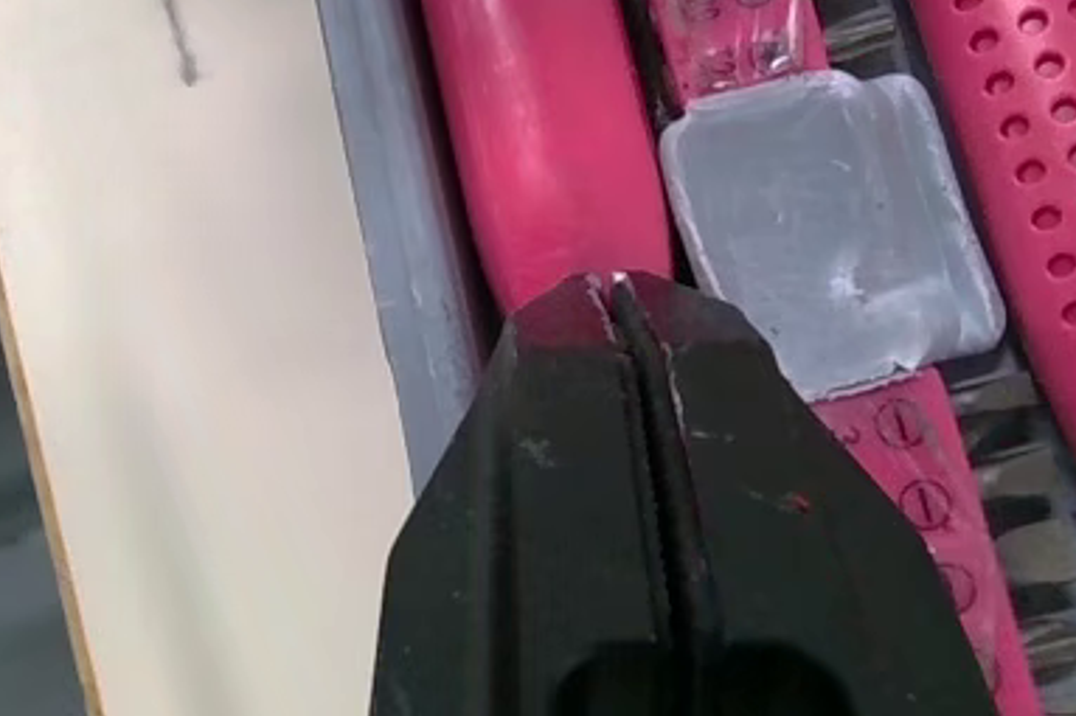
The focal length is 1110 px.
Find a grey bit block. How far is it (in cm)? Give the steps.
Pixel: (827, 231)
Edge pixels: (777, 82), (880, 382)
Span in pixels = sqrt((880 - 777)^2 + (382 - 82)^2) = 317 px
True span: about 3.1 cm
Distance from the camera = focal length * true span / span in pixels = 1110 * 3.1 / 317 = 10.9 cm
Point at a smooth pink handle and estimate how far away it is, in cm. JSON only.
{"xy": [507, 26], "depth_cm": 11.4}
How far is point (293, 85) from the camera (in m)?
0.14
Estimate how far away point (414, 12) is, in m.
0.12
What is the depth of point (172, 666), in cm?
13.3
